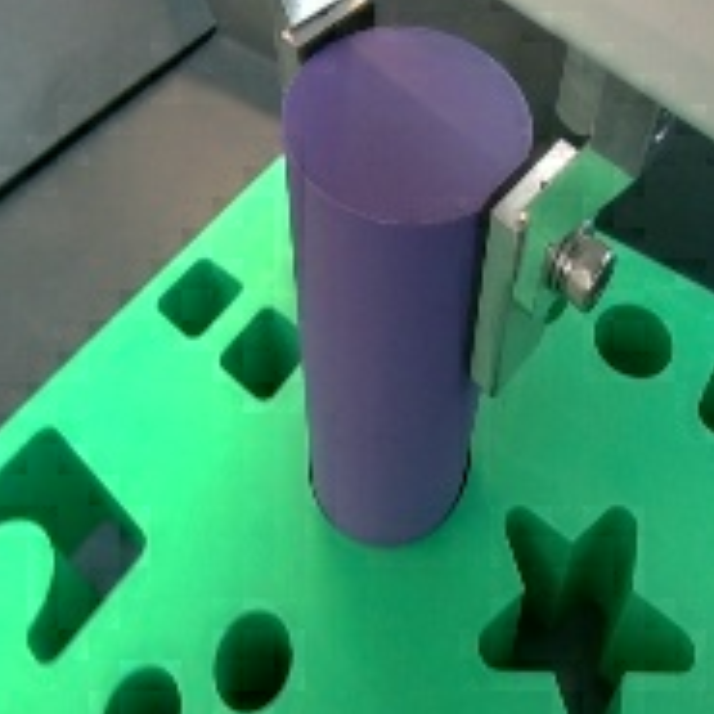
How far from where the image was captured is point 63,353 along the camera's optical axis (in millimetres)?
308

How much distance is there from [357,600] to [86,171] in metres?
0.305

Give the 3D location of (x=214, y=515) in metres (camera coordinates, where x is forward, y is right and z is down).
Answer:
(0.191, -0.045, 0.038)

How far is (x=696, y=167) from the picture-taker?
0.871 ft

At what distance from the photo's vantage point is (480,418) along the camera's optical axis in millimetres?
198

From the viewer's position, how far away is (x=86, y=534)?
0.249 meters

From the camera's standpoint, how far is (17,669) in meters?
0.173

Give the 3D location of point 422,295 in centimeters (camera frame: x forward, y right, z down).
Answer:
(11.5, 1.3, -0.9)

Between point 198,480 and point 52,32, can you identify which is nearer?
point 198,480

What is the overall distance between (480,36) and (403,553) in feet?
0.757

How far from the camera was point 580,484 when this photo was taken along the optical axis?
18.1cm

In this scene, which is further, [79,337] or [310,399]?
[79,337]

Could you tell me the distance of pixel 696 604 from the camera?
0.521 feet

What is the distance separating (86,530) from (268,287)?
0.106 metres

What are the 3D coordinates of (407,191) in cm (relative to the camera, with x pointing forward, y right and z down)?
(10.8, 0.9, -2.2)

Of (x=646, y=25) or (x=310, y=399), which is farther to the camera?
(x=310, y=399)

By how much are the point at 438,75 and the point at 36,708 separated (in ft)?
0.533

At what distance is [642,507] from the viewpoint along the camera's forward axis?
0.573ft

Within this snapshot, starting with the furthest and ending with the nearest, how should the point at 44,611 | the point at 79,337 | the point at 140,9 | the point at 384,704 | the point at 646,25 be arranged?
the point at 140,9 > the point at 79,337 > the point at 44,611 > the point at 384,704 > the point at 646,25

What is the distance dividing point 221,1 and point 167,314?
0.263 meters

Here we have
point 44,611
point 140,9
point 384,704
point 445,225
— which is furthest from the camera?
point 140,9

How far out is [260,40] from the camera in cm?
42.5
